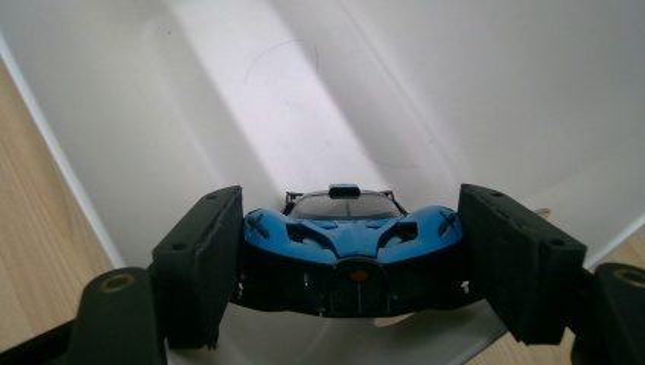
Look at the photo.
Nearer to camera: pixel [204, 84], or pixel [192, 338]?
pixel [192, 338]
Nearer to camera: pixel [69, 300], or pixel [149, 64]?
pixel [69, 300]
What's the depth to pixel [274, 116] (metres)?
0.24 m
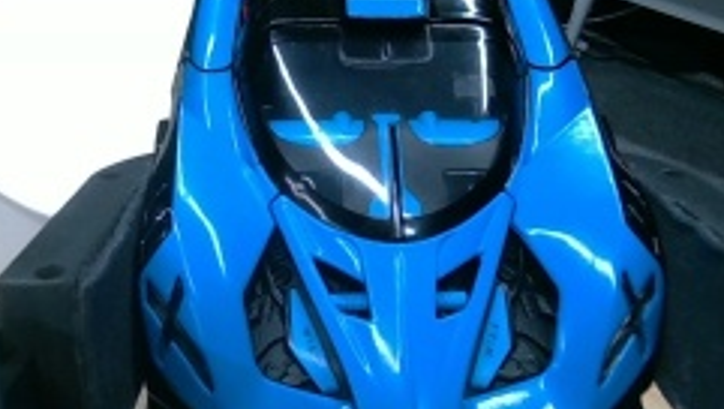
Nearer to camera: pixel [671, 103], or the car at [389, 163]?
the car at [389, 163]
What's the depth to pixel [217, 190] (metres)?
0.08 m
